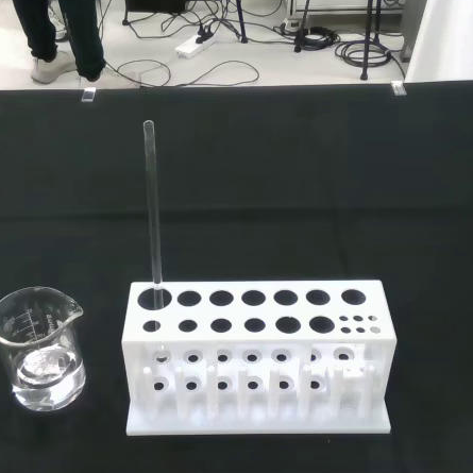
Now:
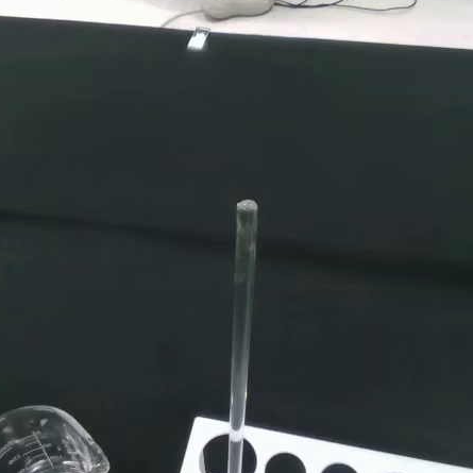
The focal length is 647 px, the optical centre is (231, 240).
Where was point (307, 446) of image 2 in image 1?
[201, 286]
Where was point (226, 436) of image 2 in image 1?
[152, 289]
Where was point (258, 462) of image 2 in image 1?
[173, 297]
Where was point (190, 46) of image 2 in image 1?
[83, 99]
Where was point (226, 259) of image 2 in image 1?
[134, 227]
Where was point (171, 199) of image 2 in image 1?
[88, 196]
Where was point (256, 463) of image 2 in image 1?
[171, 298]
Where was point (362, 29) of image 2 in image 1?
hidden
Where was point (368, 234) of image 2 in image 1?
[229, 201]
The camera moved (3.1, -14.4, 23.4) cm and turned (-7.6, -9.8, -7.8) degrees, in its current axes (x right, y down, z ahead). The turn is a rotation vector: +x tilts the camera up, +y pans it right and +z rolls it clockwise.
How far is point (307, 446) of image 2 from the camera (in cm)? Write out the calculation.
In image 1: (201, 286)
Lens distortion: small
Corrected for the turn = (201, 286) rotated by (7.6, 9.8, 7.8) degrees = (312, 203)
Shift in y = 203 - 446 = -243 px
Pixels from centre = 203 - 240 = -37 px
Depth = (focal length · move down - pixels from centre · move ahead) / shift = (647 · (-14.4) - (-37) · 23.4) / (-243) = (-9316.8 - (-865.8)) / (-243) = -8451 / (-243) = 34.8 cm
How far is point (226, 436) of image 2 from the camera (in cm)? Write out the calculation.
In image 1: (152, 289)
Lens distortion: small
Corrected for the turn = (152, 289) rotated by (7.6, 9.8, 7.8) degrees = (263, 199)
Shift in y = 199 - 436 = -237 px
Pixels from centre = 199 - 240 = -41 px
Depth = (focal length · move down - pixels from centre · move ahead) / shift = (647 · (-14.4) - (-41) · 23.4) / (-237) = (-9316.8 - (-959.4)) / (-237) = -8357.4 / (-237) = 35.3 cm
